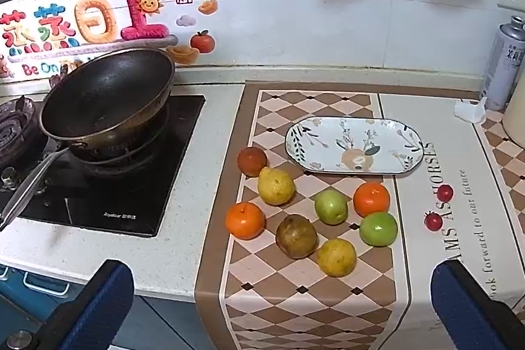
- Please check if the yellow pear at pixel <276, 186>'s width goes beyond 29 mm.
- Yes
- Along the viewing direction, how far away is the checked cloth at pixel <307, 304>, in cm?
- 50.6 cm
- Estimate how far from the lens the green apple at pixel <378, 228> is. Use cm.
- 54.3 cm
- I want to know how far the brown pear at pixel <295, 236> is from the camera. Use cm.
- 52.4 cm
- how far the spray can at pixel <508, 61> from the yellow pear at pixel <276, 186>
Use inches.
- 24.0 in
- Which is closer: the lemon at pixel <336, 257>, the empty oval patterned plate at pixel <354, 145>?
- The lemon
